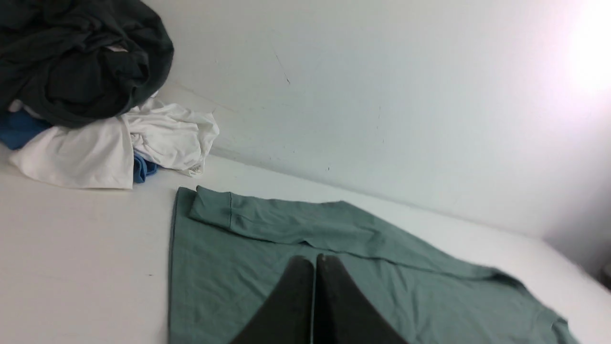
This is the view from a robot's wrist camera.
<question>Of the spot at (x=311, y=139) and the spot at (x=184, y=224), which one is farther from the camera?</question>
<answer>The spot at (x=311, y=139)</answer>
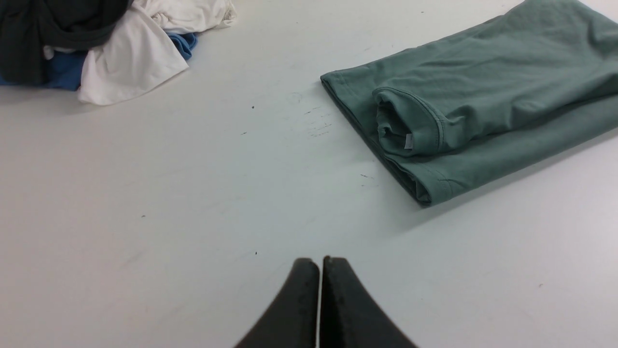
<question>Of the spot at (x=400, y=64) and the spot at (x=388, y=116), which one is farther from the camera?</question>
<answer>The spot at (x=400, y=64)</answer>
